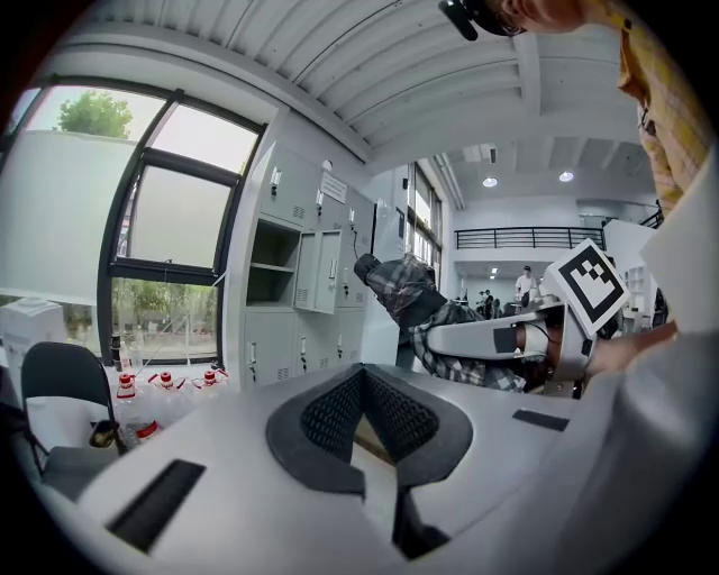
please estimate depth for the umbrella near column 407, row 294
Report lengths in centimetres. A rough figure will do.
Close to 18 centimetres.
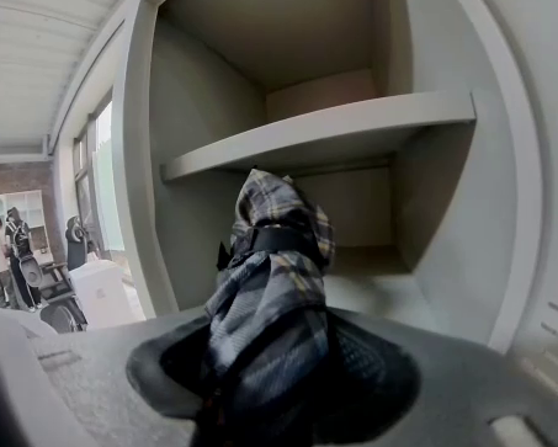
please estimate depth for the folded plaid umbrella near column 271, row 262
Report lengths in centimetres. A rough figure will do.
Close to 10 centimetres.
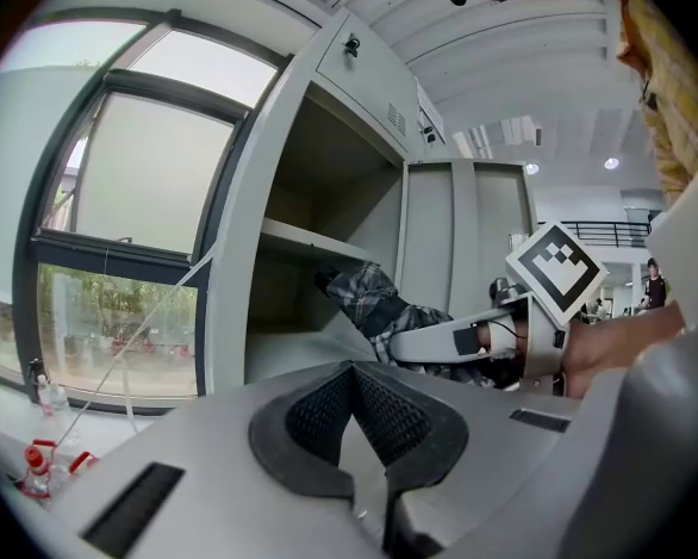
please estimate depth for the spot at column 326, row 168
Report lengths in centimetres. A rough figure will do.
Close to 42 centimetres.
